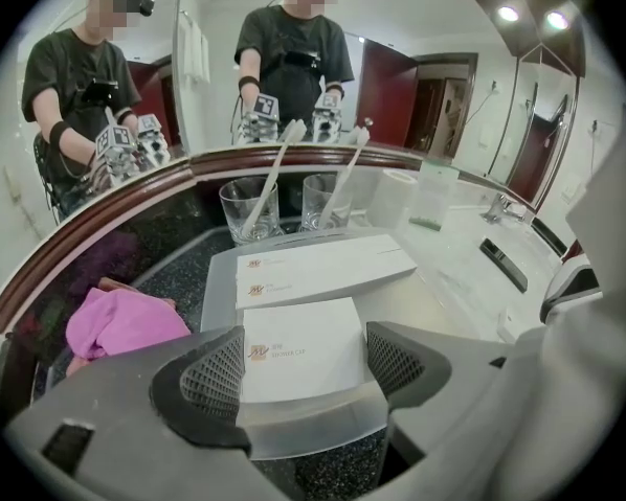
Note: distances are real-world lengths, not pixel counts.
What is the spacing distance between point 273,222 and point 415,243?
0.265 meters

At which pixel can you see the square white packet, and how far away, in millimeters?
(299, 347), 101 millimeters

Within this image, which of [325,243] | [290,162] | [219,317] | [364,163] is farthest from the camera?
[364,163]

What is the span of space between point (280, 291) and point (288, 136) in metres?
0.194

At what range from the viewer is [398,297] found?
0.492ft

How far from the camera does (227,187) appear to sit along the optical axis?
0.614 feet

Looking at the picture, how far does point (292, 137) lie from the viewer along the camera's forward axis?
18.2 centimetres

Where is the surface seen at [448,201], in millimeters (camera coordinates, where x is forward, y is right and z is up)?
(285, 305, 108)

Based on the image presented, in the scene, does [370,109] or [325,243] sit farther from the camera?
[370,109]

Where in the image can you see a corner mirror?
[131, 74]

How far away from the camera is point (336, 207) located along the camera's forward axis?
0.232 metres

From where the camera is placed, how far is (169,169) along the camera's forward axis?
0.149 metres

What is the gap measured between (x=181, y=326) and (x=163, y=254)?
137mm

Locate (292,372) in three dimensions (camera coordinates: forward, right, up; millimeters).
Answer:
(88, -13, -80)

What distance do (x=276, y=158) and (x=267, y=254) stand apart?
13.0cm

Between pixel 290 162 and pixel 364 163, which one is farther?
pixel 364 163

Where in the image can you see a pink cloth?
(116, 321)

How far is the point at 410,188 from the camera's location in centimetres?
24.2

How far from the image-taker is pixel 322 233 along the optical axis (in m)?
0.194

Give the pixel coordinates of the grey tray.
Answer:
(217, 286)

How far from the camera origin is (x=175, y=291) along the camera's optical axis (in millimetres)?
166
